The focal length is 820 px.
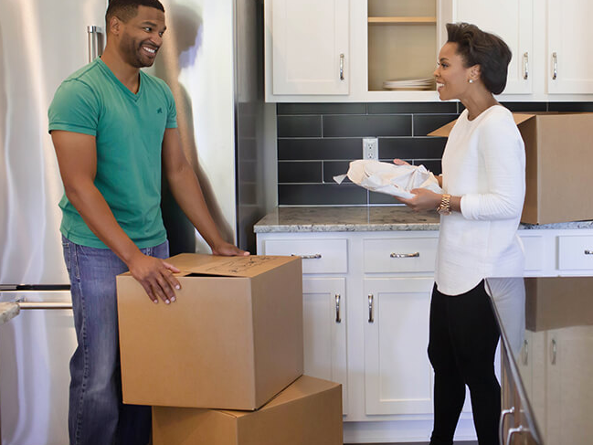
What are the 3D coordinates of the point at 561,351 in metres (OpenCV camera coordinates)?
(0.41, 0.20, 1.27)

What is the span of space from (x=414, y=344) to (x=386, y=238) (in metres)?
0.40

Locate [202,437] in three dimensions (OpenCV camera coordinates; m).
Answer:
(-0.24, 0.56, 2.16)

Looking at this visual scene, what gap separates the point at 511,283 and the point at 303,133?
1.81 metres

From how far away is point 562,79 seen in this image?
10.3 feet

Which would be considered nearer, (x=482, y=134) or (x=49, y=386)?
(x=482, y=134)

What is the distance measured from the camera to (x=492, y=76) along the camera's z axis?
7.60 ft

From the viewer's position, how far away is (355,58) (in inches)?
125

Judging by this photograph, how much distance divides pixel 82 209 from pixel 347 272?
1.10 m

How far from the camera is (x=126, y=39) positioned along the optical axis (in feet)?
7.58

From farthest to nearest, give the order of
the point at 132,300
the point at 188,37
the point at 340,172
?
the point at 340,172 > the point at 188,37 > the point at 132,300

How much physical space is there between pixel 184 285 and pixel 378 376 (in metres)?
1.18

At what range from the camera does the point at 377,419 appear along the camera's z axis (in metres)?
3.04

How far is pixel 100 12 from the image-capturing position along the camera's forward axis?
2768 millimetres

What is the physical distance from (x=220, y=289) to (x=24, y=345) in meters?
1.18

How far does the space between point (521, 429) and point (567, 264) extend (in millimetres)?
1805

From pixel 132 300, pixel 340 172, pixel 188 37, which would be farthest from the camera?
pixel 340 172

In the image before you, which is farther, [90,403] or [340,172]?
[340,172]

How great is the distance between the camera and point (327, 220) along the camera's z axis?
3.05 m

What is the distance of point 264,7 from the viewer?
3171 millimetres

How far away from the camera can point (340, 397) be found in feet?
7.64

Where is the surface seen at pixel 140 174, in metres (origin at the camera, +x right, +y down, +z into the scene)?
(-0.45, -0.14, 2.37)

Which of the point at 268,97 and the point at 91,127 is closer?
the point at 91,127
